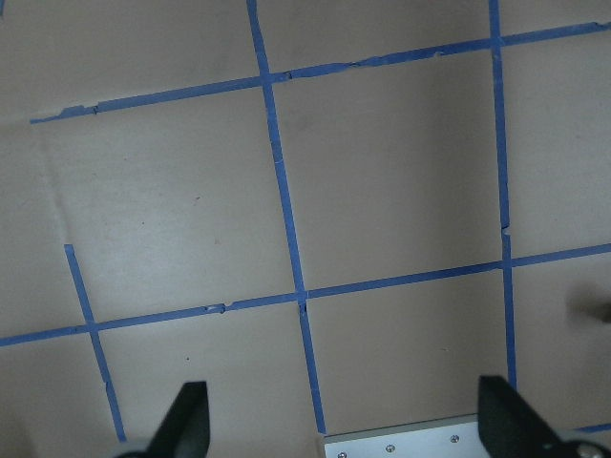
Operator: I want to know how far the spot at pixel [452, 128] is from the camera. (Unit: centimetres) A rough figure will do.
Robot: Roughly 48 centimetres from the viewpoint.
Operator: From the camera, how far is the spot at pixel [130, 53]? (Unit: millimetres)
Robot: 452 millimetres, roughly.
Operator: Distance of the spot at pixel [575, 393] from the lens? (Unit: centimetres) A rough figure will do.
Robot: Close to 56 centimetres.
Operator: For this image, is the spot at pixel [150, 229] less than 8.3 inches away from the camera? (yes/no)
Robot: no
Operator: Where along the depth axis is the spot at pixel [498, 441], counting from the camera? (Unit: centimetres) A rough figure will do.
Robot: The spot at pixel [498, 441] sits about 13 centimetres away.
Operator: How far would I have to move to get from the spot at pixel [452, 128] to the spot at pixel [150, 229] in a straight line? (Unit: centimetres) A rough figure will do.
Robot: Estimated: 35 centimetres.
